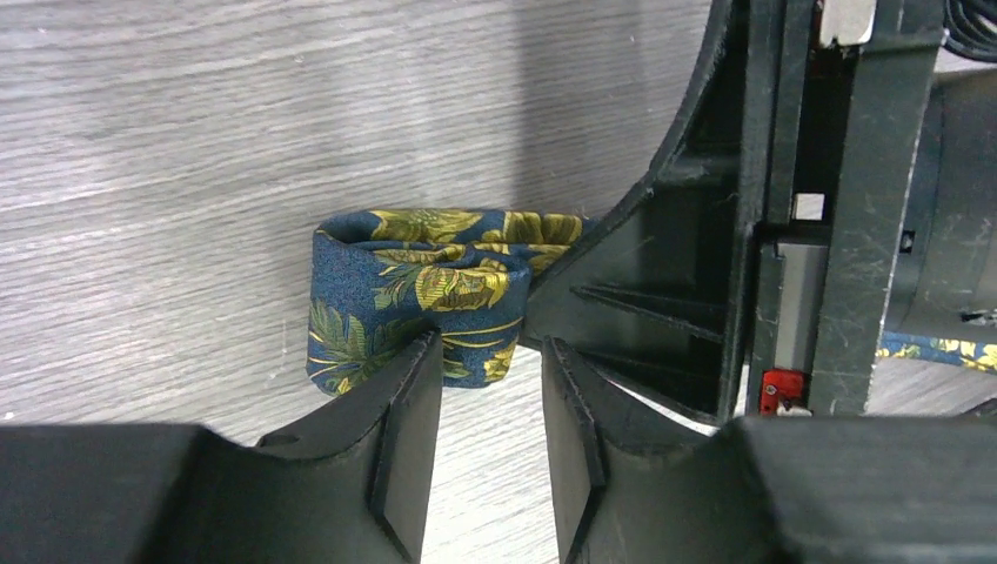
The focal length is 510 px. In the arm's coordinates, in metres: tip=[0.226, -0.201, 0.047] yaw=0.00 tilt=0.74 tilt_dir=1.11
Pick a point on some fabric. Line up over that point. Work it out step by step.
Fabric: at (416, 269)
Spot straight below the gripper: (454, 315)
Offset right in the picture ≈ -0.021 m
Offset up in the picture ≈ 0.024 m
Picture right, in the arm's axes = (cos(yaw), sin(yaw)) = (cos(0.00), sin(0.00)) = (1.000, 0.000)
Picture up, in the arm's axes = (-sin(yaw), cos(yaw)) = (0.000, 1.000)
Move = offset right × picture right + offset up × picture up = -0.021 × (1.000, 0.000) + 0.024 × (0.000, 1.000) = (-0.021, 0.024) m
Goal = tip + move = (0.226, -0.201) + (-0.021, 0.024) = (0.205, -0.177) m
Distance to move = √((-0.021)² + 0.024²) = 0.032 m
Lined up before the move (within 0.02 m)? 0.032 ≥ 0.02, so no
